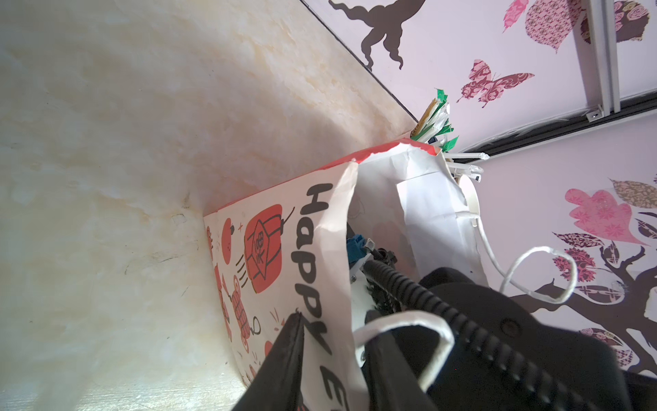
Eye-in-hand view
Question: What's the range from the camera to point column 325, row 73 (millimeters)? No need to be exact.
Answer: Its depth is about 497 mm.

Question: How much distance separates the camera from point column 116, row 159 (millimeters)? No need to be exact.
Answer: Around 244 mm.

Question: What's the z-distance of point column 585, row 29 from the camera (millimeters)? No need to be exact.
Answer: Close to 522 mm.

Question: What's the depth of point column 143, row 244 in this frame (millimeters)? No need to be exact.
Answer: About 246 mm from the camera.

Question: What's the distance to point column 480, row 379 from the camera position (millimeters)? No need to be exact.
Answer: Approximately 81 mm.

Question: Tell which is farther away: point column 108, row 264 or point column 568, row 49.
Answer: The more distant is point column 568, row 49.

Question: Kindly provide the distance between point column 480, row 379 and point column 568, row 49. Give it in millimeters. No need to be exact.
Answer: Roughly 826 mm in a straight line.

